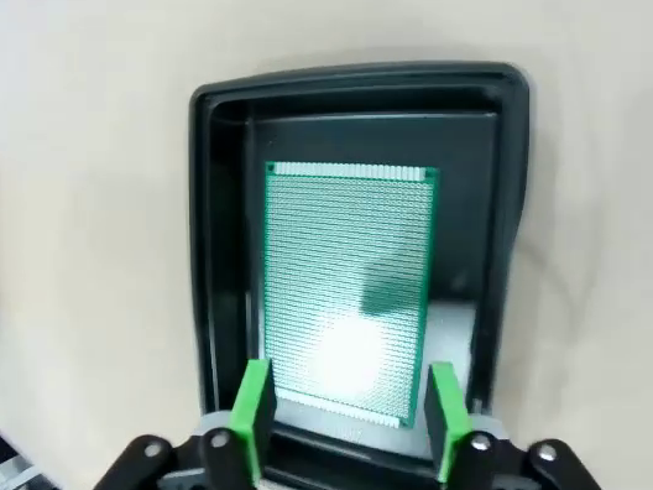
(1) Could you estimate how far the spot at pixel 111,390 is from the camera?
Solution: Approximately 29.9 cm
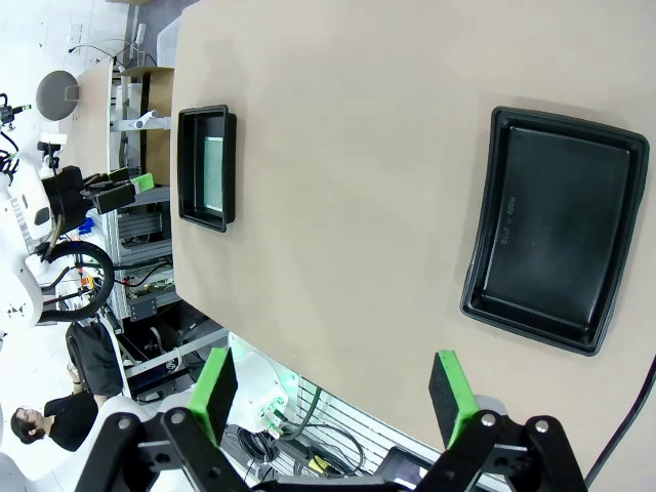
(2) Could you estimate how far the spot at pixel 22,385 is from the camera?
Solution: Approximately 198.5 cm
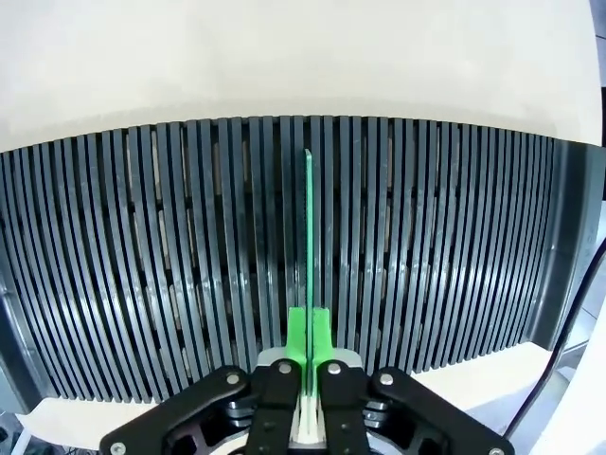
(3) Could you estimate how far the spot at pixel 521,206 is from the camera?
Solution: Approximately 20.8 cm
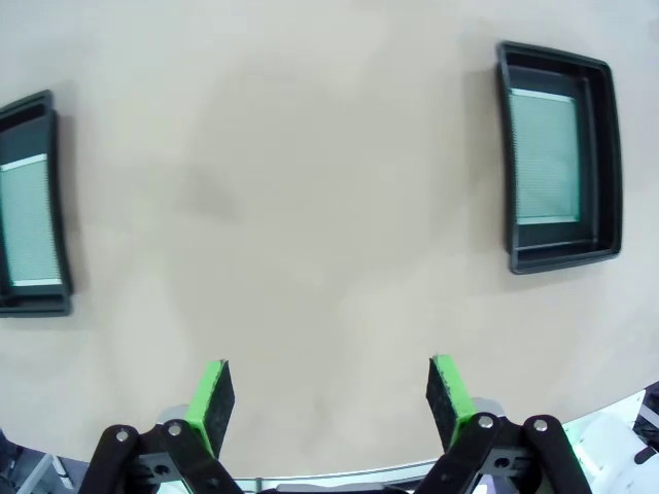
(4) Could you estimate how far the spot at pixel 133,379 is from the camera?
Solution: Approximately 29.8 cm
